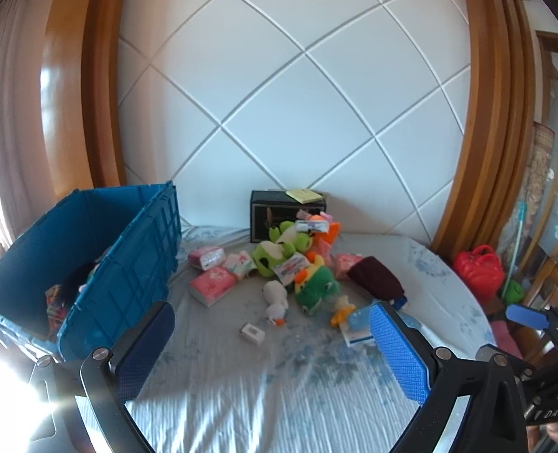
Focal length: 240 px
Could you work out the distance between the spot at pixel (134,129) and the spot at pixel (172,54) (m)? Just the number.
0.35
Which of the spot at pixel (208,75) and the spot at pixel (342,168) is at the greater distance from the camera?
spot at pixel (342,168)
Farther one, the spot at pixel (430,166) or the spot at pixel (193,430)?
spot at pixel (430,166)
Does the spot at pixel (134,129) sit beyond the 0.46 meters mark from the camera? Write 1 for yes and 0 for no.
1
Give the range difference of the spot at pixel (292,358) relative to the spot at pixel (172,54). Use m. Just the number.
-0.15
